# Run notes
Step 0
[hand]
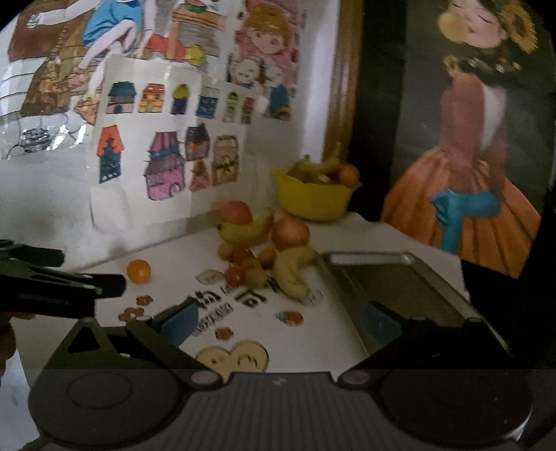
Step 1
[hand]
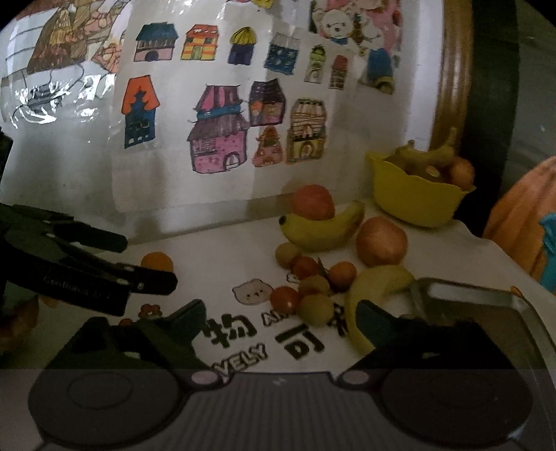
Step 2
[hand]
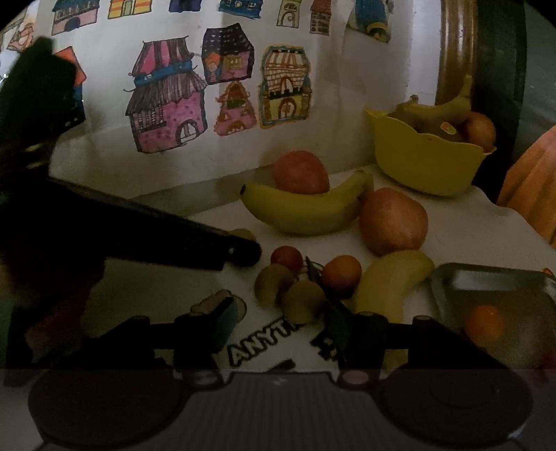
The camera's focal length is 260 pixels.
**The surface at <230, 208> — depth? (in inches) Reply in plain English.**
The distance from the camera to the surface at <230, 208> is 11.3 inches.

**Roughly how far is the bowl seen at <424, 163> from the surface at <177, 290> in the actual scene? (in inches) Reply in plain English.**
The bowl seen at <424, 163> and the surface at <177, 290> sit about 12.8 inches from each other.

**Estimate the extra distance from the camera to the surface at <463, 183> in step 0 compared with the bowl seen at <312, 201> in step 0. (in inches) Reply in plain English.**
The front-to-back separation from the bowl seen at <312, 201> in step 0 back to the surface at <463, 183> in step 0 is 4.7 inches.

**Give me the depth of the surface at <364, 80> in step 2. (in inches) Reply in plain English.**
By my estimate, the surface at <364, 80> in step 2 is 13.5 inches from the camera.

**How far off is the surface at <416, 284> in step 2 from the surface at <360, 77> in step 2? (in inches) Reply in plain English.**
The 3D distance between the surface at <360, 77> in step 2 and the surface at <416, 284> in step 2 comes to 13.2 inches.

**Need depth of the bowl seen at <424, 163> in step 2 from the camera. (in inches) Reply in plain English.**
The bowl seen at <424, 163> in step 2 lies at roughly 11.6 inches from the camera.

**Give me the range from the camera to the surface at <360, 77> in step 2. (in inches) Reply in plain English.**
The z-distance from the camera to the surface at <360, 77> in step 2 is 13.2 inches.

